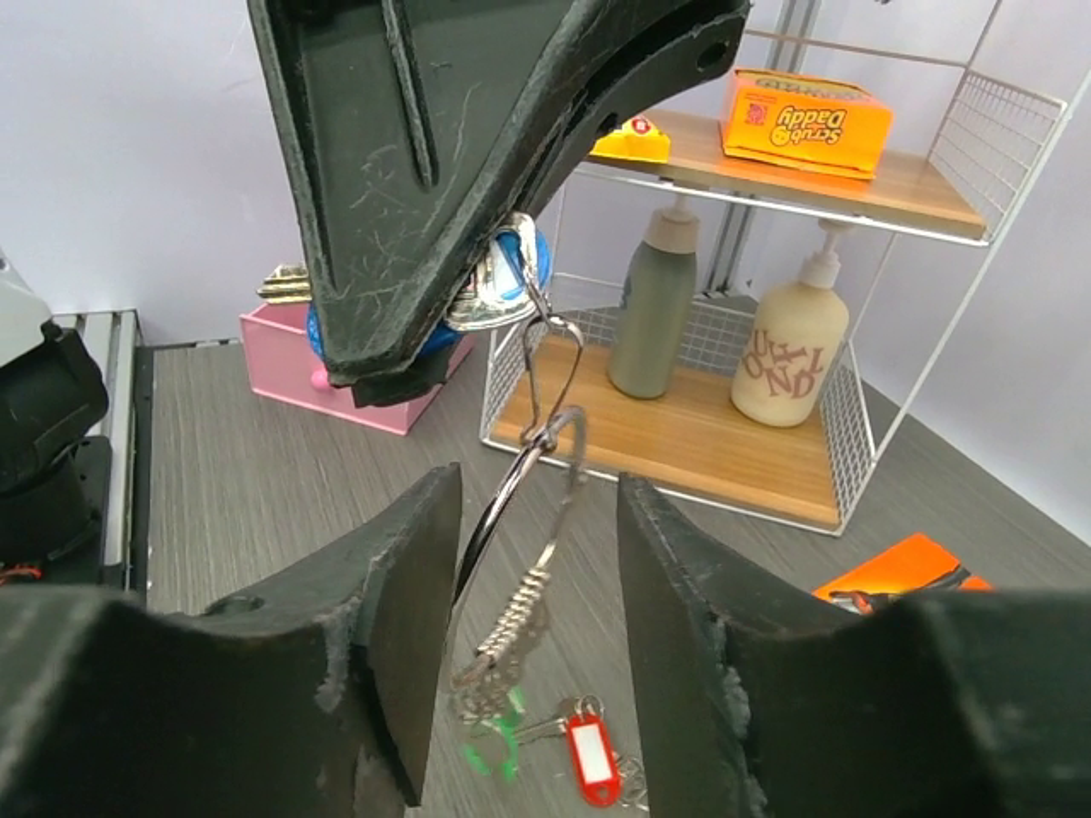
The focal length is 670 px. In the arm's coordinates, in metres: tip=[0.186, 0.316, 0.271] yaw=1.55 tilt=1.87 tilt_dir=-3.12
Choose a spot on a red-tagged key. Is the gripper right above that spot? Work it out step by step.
Red-tagged key: at (588, 742)
Where the gripper would land: (535, 488)
Error right in the picture ≈ 0.056 m
Error up in the picture ≈ 0.088 m (measured in the arm's xy plane; from this camera angle, the point appears below the landing spot)
Picture right, in the arm's axes = (cos(yaw), sin(yaw)) = (cos(1.55), sin(1.55)) = (0.021, 1.000)
Picture up, in the arm's axes = (-sin(yaw), cos(yaw)) = (-1.000, 0.021)
Move = error right × picture right + error up × picture up = 0.056 × (0.021, 1.000) + 0.088 × (-1.000, 0.021) = (-0.087, 0.058) m
Target = tip + move = (0.186, 0.316) + (-0.087, 0.058) = (0.099, 0.374) m
Distance to move = √((-0.087)² + 0.058²) = 0.105 m
Lined up (within 0.02 m)? 0.105 ≥ 0.02, so no
